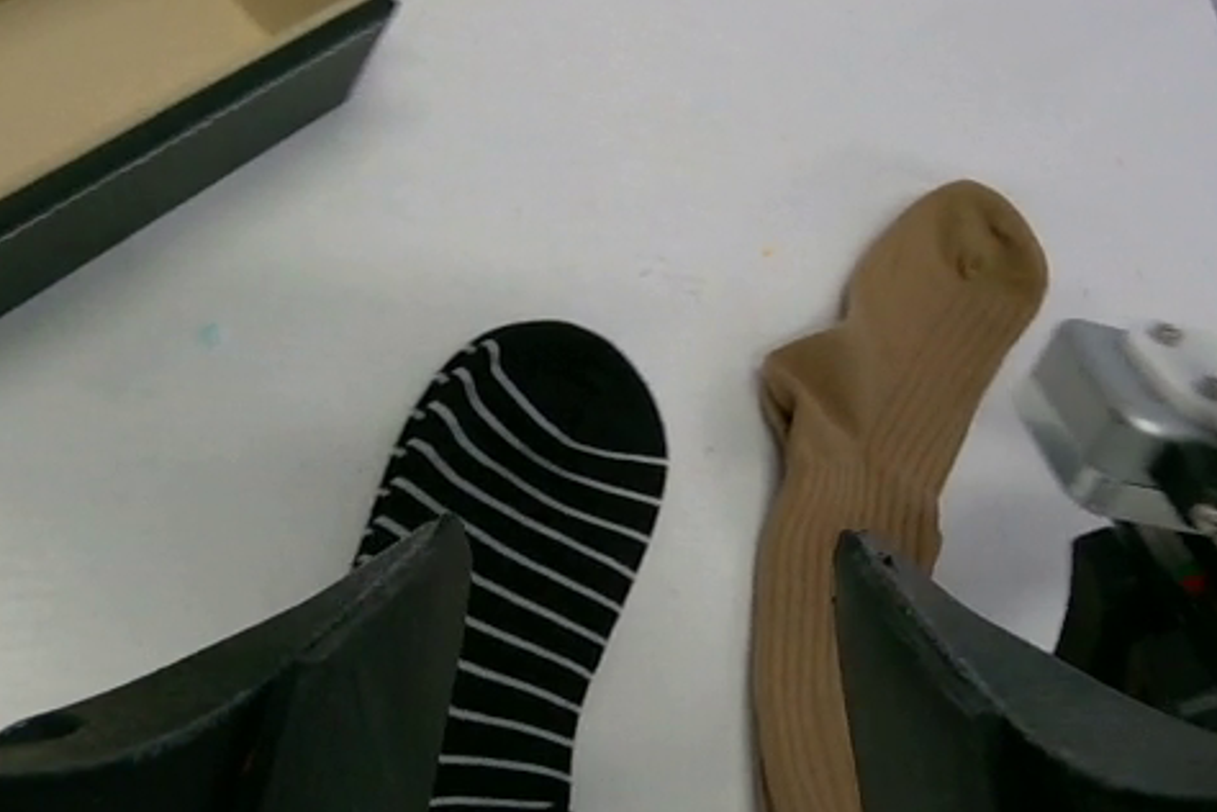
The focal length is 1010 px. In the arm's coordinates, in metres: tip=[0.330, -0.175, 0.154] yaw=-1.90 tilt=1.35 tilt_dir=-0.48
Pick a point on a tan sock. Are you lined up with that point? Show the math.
Tan sock: at (889, 479)
Spot straight below the gripper: (349, 681)
Offset right in the image ≈ 0.193 m
Offset up in the image ≈ 0.099 m
Image right, in the arm's axes = (cos(yaw), sin(yaw)) = (cos(-1.90), sin(-1.90)) = (-0.323, -0.946)
Image up, in the arm's axes = (-sin(yaw), cos(yaw)) = (0.946, -0.323)
Move = offset right · image right + offset up · image up = 0.193 · (-0.323, -0.946) + 0.099 · (0.946, -0.323) = (0.031, -0.215) m
Target = tip + move = (0.330, -0.175) + (0.031, -0.215) = (0.361, -0.390) m
Length of the move = √(0.031² + (-0.215)²) = 0.217 m
Lined up (within 0.02 m)? 0.217 ≥ 0.02, so no
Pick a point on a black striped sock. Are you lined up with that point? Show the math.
Black striped sock: at (517, 579)
Spot straight below the gripper: (349, 681)
Offset right in the image ≈ 0.041 m
Offset up in the image ≈ 0.033 m
Image right, in the arm's axes = (cos(yaw), sin(yaw)) = (cos(-1.90), sin(-1.90)) = (-0.323, -0.946)
Image up, in the arm's axes = (-sin(yaw), cos(yaw)) = (0.946, -0.323)
Move = offset right · image right + offset up · image up = 0.041 · (-0.323, -0.946) + 0.033 · (0.946, -0.323) = (0.018, -0.049) m
Target = tip + move = (0.330, -0.175) + (0.018, -0.049) = (0.348, -0.224) m
Length of the move = √(0.018² + (-0.049)²) = 0.052 m
Lined up (within 0.02 m)? 0.052 ≥ 0.02, so no
